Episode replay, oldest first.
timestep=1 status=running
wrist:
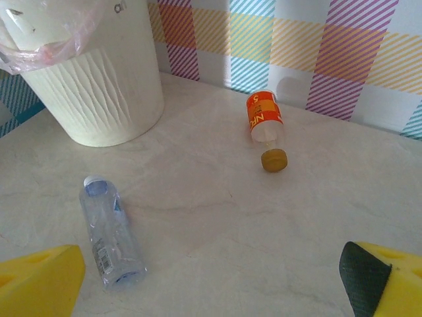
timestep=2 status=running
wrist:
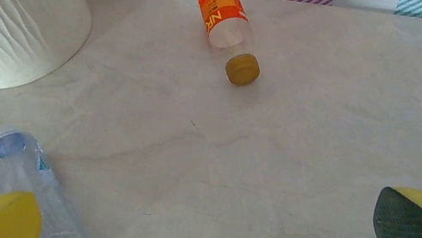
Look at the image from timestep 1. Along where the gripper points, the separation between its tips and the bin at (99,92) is 35 cm.
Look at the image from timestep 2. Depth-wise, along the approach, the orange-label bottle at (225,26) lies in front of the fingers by 35 cm.
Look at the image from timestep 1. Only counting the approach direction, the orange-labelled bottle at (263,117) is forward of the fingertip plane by 36 cm.
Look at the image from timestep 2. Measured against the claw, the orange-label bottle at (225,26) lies right.
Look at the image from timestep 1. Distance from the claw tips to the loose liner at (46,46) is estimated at 38 cm.
